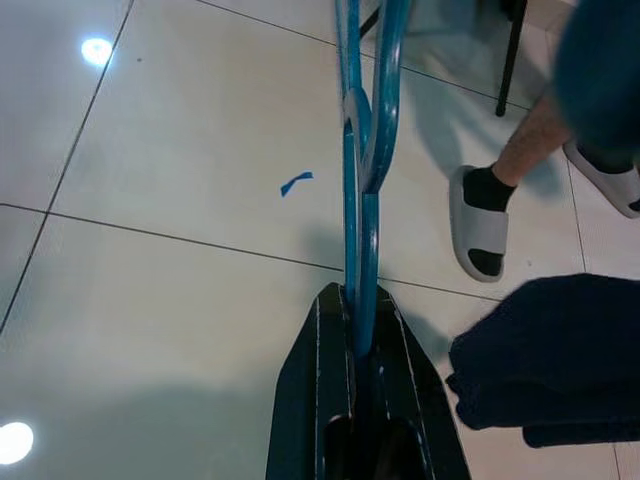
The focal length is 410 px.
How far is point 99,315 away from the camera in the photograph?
65.3cm

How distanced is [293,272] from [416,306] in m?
0.25

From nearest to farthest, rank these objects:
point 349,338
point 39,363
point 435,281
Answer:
point 349,338 < point 39,363 < point 435,281

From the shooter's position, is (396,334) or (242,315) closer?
(396,334)

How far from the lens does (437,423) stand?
2.61 inches

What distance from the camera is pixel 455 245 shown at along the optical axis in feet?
2.90

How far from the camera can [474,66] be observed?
1113 millimetres

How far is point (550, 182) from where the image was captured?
3.391 feet

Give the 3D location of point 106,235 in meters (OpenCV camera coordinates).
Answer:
(-0.371, -0.010, 0.697)

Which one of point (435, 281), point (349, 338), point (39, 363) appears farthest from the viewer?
point (435, 281)

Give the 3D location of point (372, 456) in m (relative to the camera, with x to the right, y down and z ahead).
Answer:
(0.008, 0.035, 0.067)

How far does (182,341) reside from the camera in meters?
0.68

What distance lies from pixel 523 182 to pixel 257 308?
0.72 meters

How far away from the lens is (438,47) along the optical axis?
1.10 m

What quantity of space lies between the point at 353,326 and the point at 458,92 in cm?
110.8

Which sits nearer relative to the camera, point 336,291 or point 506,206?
point 336,291

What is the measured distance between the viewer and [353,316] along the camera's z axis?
8.3 cm

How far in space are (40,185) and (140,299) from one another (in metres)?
0.26

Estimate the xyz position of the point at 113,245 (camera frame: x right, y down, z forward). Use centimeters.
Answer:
(-35.8, 0.7, 69.5)

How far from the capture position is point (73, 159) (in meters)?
0.72

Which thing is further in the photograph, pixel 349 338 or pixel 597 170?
pixel 597 170

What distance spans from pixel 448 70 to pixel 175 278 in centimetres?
85.8

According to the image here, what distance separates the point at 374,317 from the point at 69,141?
2.707 feet
